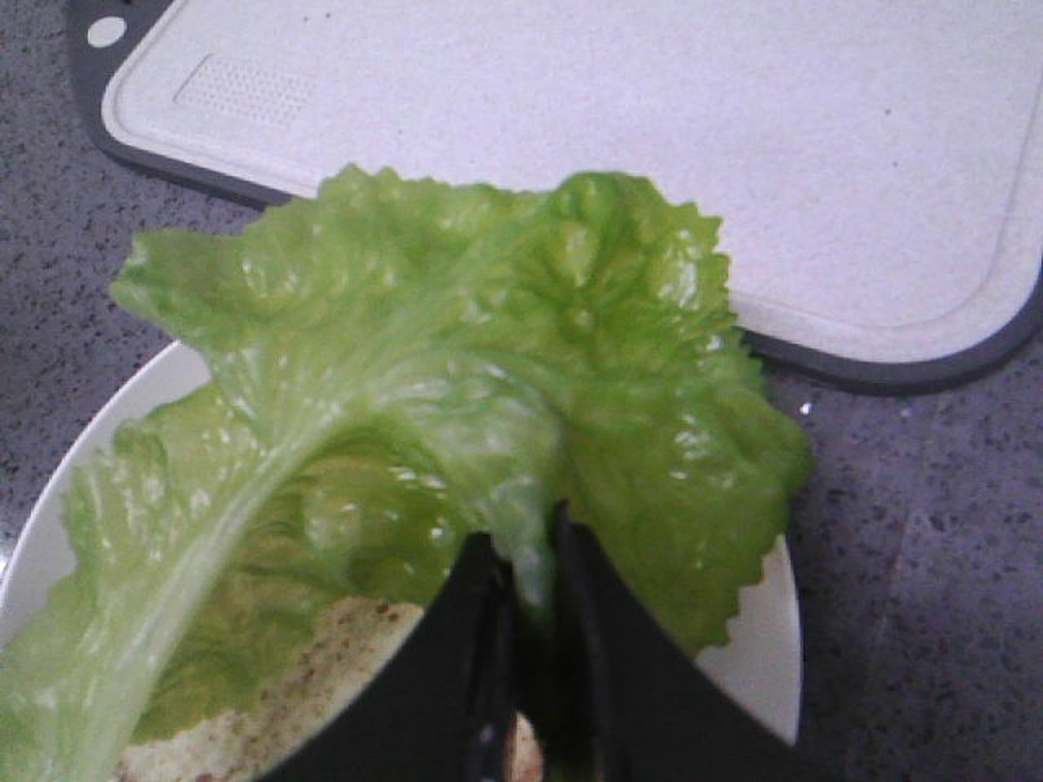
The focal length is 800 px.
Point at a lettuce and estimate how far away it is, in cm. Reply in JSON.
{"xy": [444, 359], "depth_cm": 12.6}
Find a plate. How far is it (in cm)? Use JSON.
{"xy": [755, 668], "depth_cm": 16.4}
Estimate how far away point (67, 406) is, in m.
0.244
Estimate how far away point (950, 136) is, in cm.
22.6
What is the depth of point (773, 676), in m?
0.162
